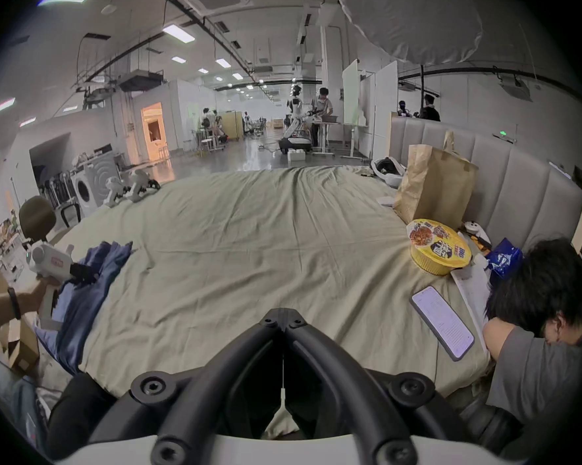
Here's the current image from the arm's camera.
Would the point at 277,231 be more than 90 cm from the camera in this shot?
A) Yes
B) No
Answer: B) No
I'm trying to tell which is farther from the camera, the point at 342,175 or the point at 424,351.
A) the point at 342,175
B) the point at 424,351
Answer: A) the point at 342,175
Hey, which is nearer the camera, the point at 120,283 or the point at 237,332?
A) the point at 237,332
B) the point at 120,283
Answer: A) the point at 237,332
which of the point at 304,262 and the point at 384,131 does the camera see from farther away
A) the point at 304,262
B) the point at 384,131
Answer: B) the point at 384,131
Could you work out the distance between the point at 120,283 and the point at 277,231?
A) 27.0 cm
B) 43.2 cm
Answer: B) 43.2 cm
